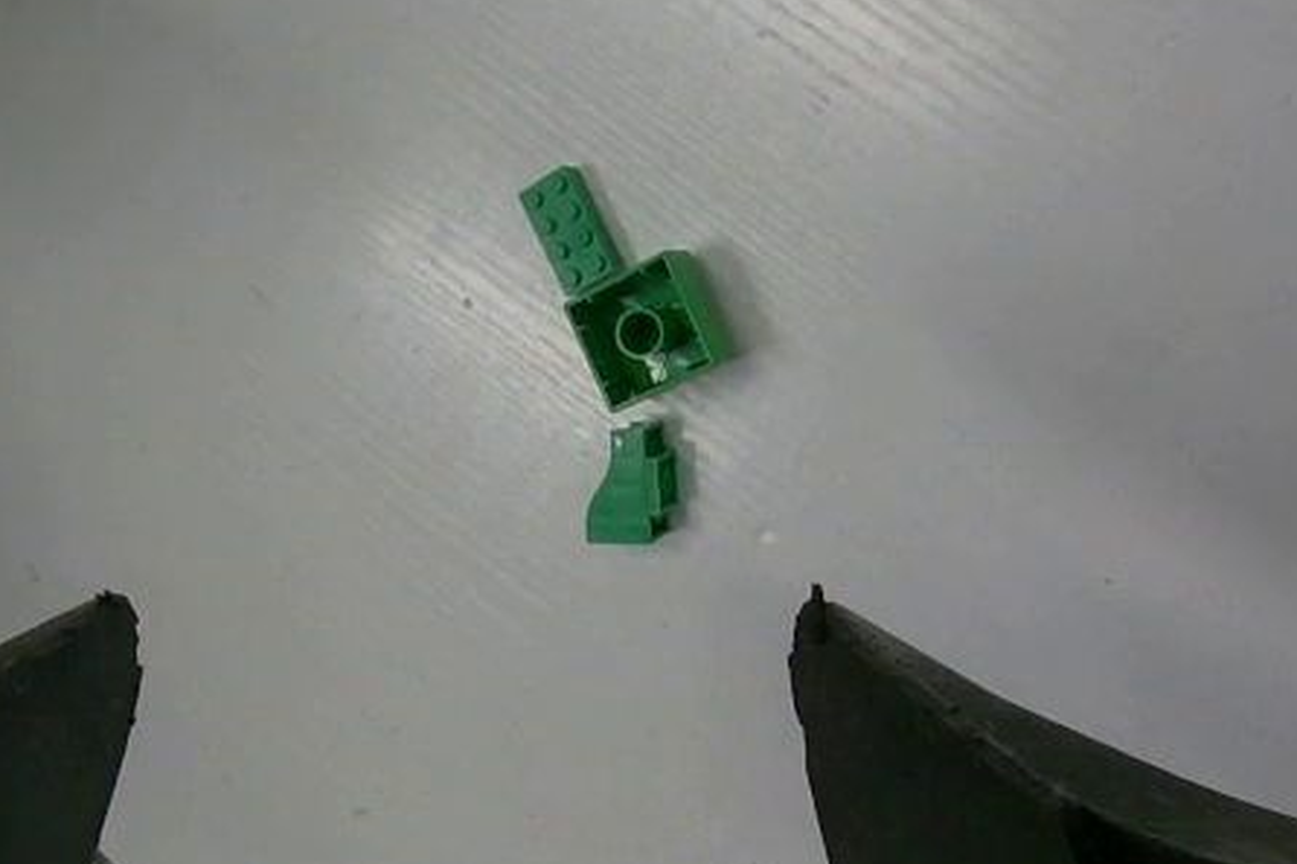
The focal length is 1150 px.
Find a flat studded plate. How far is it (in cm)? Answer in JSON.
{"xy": [568, 234], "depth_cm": 31.1}
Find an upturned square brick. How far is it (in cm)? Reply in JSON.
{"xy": [649, 330], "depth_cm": 30.0}
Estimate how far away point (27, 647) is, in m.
0.125
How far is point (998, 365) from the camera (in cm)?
27.5
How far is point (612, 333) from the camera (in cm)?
30.1
